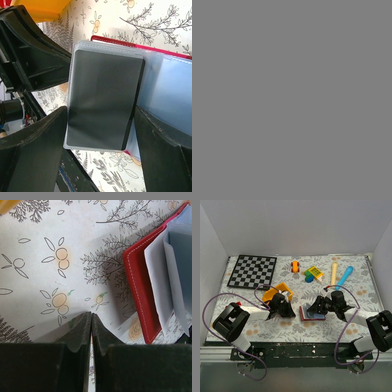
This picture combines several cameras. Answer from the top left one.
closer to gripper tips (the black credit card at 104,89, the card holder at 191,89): The black credit card
